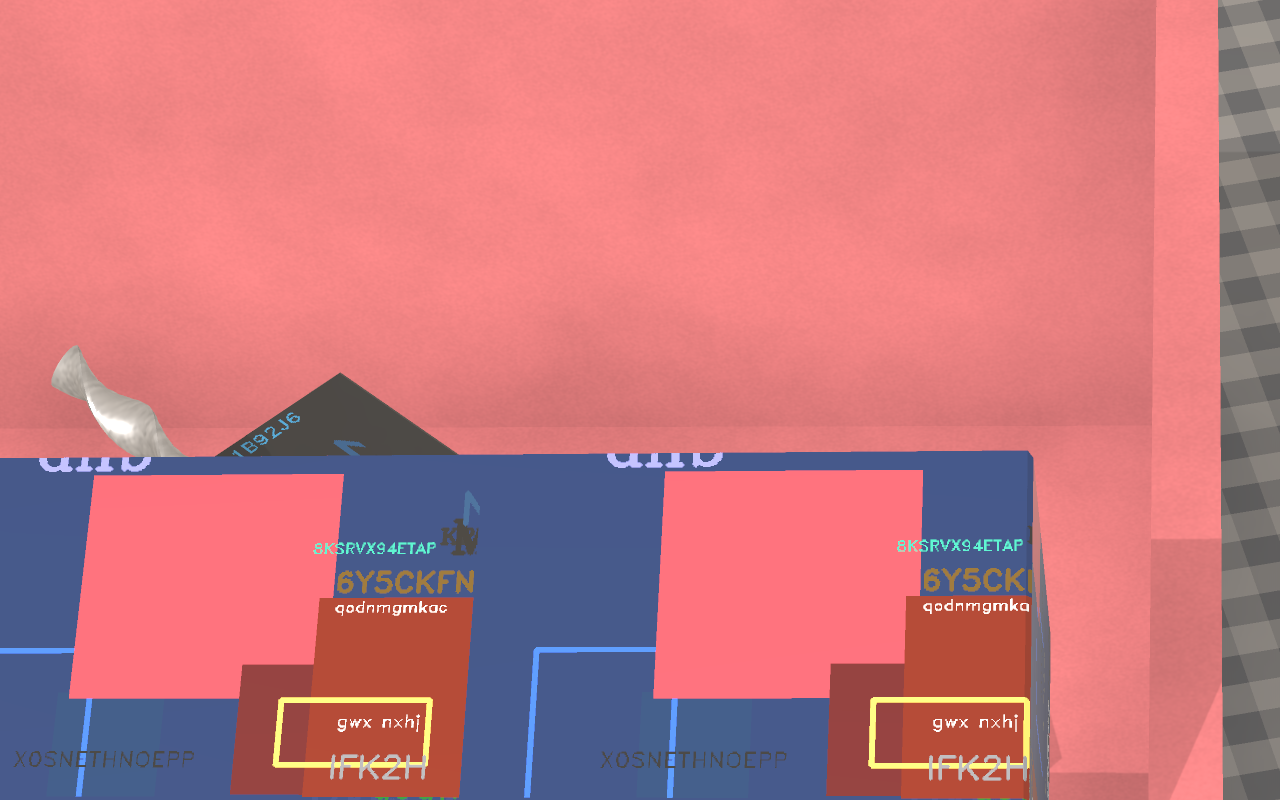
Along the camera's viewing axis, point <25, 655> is 25.5 inches out.
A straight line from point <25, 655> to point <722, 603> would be 3.9 inches long.
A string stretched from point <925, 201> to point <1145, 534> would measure 3.0 inches.
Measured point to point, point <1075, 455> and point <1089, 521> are 0.7 inches apart.
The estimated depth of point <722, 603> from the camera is 25.2 inches.
